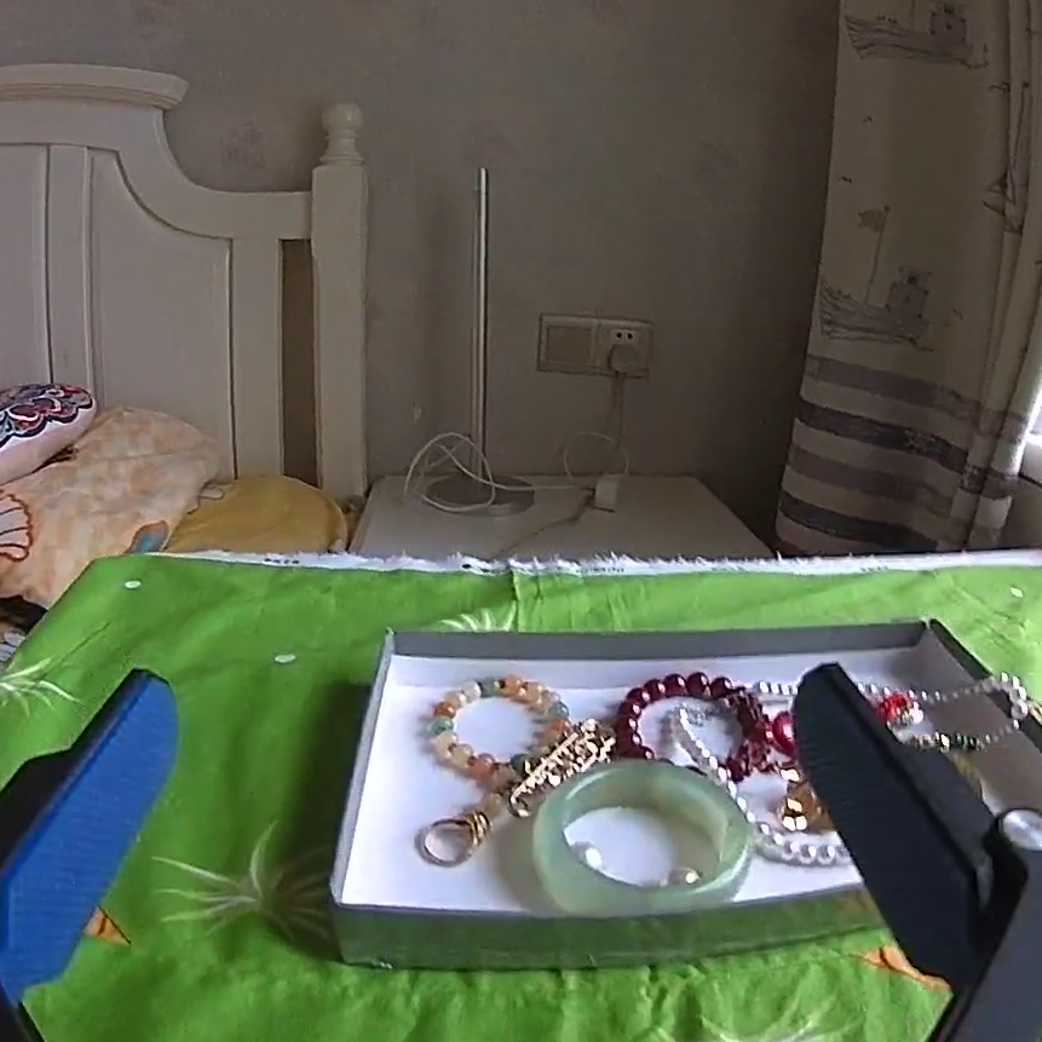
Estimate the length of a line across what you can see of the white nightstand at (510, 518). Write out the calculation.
Real size ≈ 51.1 cm
Opposite edges: (361, 519), (735, 517)
Apparent size = √((735 − 361)² + (519 − 517)²) = 374 px
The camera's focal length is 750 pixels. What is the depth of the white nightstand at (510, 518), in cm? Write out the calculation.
Depth = focal length × real size / apparent size = 750 × 51.1 / 374 = 102.5 cm
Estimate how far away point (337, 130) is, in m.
0.97
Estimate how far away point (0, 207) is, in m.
0.97
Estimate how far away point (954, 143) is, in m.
0.70
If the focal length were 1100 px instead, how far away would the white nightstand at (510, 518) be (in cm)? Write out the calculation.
Depth = focal length × real size / apparent size = 1100 × 51.1 / 374 = 150.3 cm
